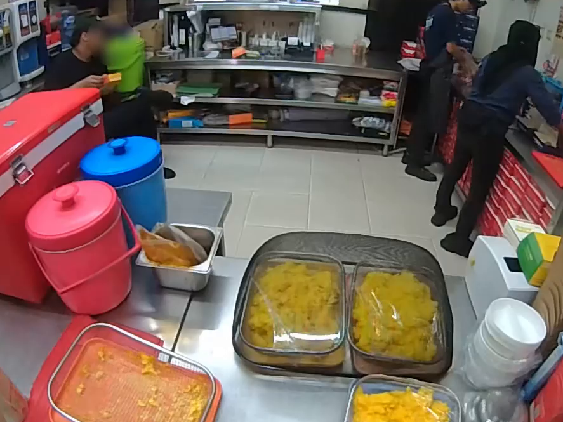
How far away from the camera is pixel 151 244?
812mm

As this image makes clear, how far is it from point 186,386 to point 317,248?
47.0cm

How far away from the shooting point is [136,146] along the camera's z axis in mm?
933

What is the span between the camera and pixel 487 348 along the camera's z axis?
2.071 feet

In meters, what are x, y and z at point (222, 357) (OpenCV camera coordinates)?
(-0.130, 0.307, 0.784)

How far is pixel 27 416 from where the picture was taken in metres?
0.58

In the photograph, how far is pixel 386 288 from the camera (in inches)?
33.97

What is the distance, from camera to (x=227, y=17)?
3.35 metres

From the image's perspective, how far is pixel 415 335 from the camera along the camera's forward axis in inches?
29.22

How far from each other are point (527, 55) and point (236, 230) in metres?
1.96

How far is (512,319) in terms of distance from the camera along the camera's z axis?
2.087 feet

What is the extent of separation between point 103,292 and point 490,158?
1.84 metres

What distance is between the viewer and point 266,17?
3272 mm

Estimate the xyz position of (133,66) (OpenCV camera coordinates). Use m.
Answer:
(-1.157, -1.121, 2.741)

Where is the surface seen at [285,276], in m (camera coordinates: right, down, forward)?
(0.008, 0.151, 0.897)
